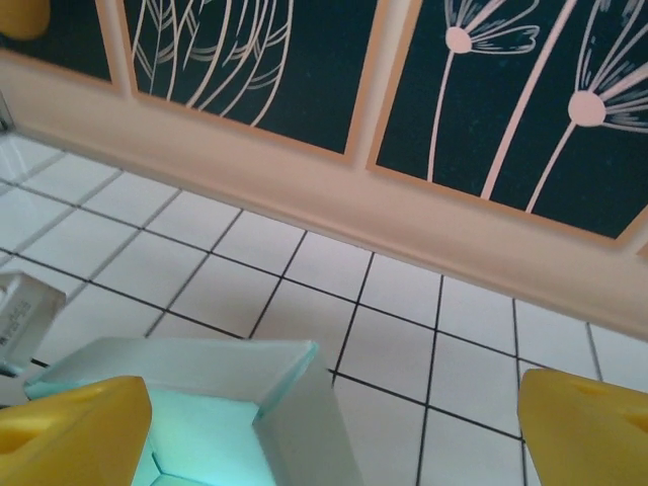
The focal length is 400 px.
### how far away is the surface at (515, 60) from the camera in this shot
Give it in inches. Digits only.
15.6

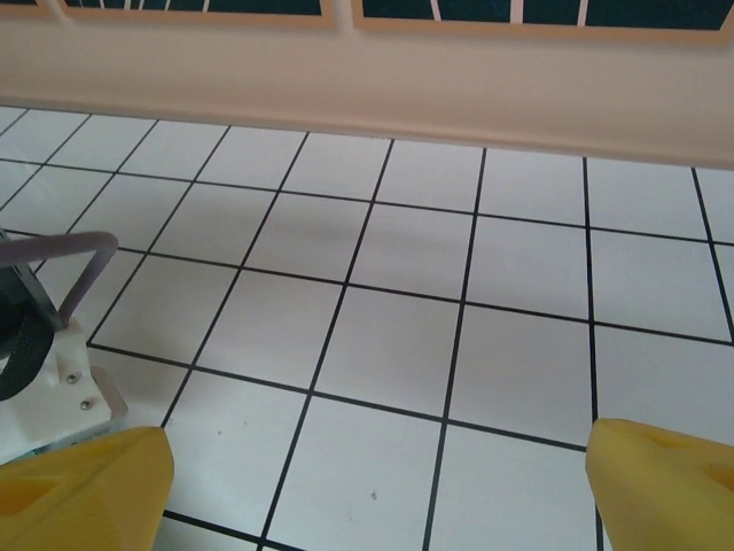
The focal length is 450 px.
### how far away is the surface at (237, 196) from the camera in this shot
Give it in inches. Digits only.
18.4

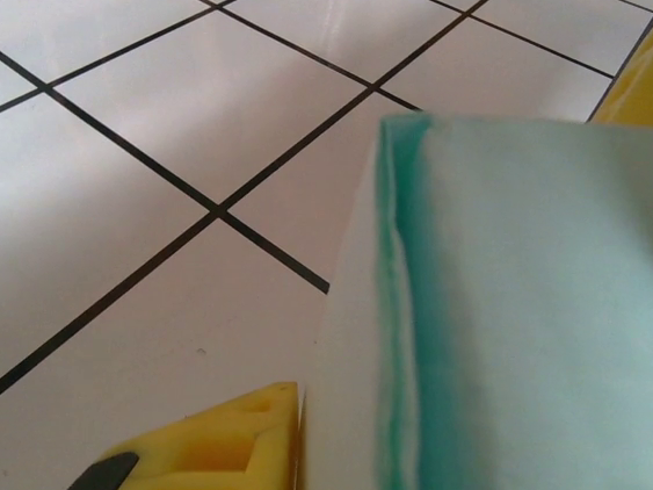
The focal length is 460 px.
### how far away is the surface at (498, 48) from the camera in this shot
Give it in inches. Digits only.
9.6

